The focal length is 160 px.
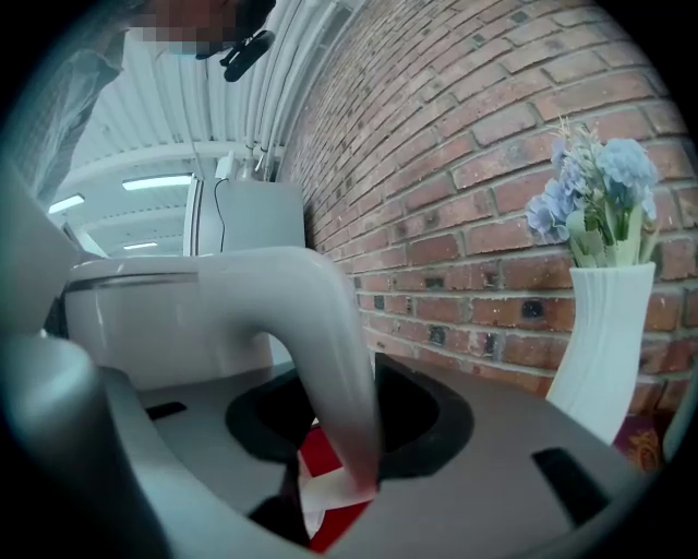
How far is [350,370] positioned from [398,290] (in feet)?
1.14

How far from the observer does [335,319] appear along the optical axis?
6.0 cm

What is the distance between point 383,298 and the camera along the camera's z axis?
435 millimetres

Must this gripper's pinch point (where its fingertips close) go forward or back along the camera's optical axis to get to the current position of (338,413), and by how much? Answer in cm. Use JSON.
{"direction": "back", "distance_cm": 4.7}

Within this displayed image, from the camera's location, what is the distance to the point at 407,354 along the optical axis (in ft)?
1.21

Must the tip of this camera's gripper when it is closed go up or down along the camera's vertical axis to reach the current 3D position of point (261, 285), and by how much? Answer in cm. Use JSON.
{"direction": "up", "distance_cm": 5.0}

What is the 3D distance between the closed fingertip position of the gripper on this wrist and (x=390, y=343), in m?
0.36

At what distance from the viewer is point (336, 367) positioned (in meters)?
0.06

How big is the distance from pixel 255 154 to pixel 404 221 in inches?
81.16

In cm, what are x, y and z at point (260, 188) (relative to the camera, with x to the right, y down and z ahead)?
(-41.4, -41.9, 66.2)

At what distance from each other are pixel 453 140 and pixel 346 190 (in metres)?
0.39

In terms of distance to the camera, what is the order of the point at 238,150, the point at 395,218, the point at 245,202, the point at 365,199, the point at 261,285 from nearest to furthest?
the point at 261,285 → the point at 395,218 → the point at 365,199 → the point at 245,202 → the point at 238,150

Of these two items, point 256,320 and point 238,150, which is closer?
point 256,320

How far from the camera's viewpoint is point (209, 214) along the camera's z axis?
549 millimetres

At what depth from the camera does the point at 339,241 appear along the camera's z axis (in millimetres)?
614

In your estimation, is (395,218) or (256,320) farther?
(395,218)

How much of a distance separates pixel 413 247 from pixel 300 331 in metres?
0.33

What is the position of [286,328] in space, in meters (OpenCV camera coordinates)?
(-0.025, 0.020, 0.061)

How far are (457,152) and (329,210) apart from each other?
20.69 inches

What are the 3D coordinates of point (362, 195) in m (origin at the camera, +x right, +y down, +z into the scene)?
(0.043, -0.249, 0.471)

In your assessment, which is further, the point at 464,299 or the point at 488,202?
the point at 464,299

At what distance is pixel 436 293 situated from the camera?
0.982ft

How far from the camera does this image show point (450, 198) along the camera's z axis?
25.2cm

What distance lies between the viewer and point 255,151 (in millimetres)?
1424

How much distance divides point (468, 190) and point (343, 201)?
17.10 inches

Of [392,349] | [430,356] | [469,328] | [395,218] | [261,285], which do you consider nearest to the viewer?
[261,285]

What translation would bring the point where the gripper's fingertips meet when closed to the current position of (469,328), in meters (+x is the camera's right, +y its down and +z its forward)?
(0.219, 0.035, 0.137)
